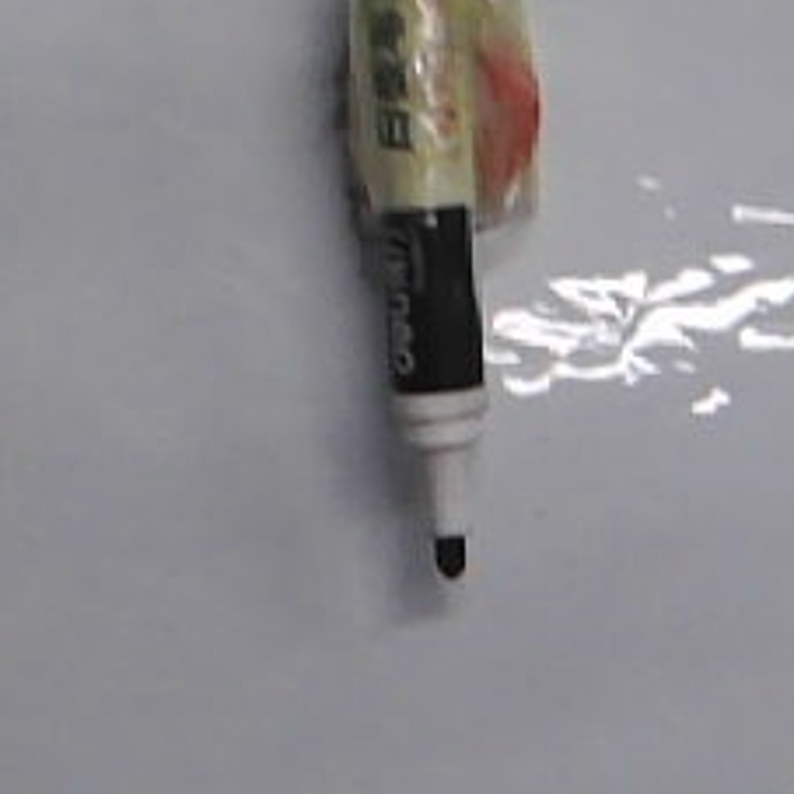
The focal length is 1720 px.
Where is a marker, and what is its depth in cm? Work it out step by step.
Pixel: (414, 155)
Endpoints: (369, 121), (456, 116)
Span in the image = √((456 − 369)² + (121 − 116)²) = 87 px
True span ≈ 1.3 cm
Depth = focal length × true span ÷ span in the image = 1720 × 1.3 ÷ 87 = 25.7 cm
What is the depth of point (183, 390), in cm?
27.3
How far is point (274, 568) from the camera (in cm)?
27.5
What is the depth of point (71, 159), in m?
0.27
